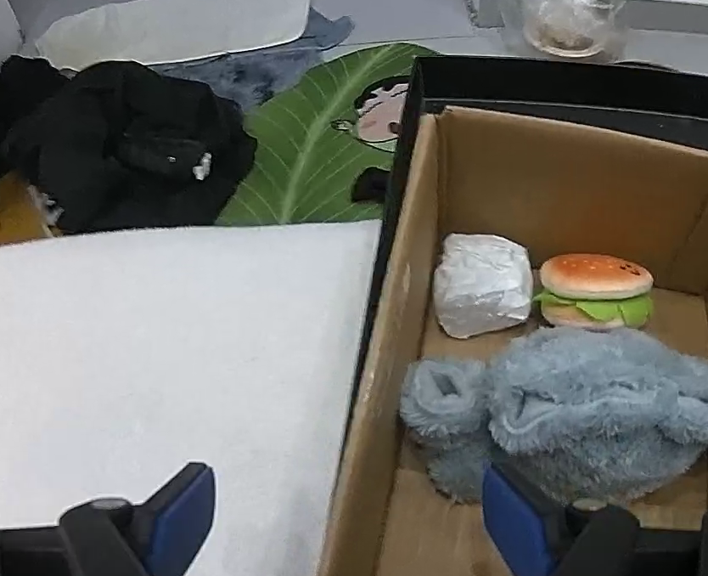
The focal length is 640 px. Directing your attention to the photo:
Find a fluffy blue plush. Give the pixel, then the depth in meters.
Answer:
(581,413), 0.178 meters

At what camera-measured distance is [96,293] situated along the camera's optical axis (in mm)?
322

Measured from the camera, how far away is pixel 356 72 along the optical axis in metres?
1.066

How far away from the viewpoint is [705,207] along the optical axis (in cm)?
22.6

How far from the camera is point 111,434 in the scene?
27.8 cm

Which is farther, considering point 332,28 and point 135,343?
point 332,28

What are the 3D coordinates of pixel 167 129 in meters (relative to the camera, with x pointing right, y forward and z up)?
(-0.263, 0.850, 0.227)

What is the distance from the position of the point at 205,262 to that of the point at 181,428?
91 mm

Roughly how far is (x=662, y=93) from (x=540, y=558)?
12.57 inches

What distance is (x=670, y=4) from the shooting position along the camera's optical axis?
1.029m

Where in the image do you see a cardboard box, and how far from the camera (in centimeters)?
[402,302], 20.2 centimeters

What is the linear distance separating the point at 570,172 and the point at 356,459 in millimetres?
142

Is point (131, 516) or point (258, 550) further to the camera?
point (258, 550)

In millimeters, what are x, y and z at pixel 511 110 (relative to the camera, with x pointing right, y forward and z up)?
(93, 356, 106)

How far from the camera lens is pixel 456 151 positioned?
241mm

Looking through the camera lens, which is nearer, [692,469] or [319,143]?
[692,469]

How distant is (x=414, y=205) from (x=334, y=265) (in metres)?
0.113

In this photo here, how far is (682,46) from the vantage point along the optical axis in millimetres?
1057

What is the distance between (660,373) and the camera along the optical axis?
0.181 metres

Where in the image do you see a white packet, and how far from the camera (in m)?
[483,285], 0.254 m

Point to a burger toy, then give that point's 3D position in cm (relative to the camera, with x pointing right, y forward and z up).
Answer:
[598, 290], at (9.4, 23.0, 0.0)
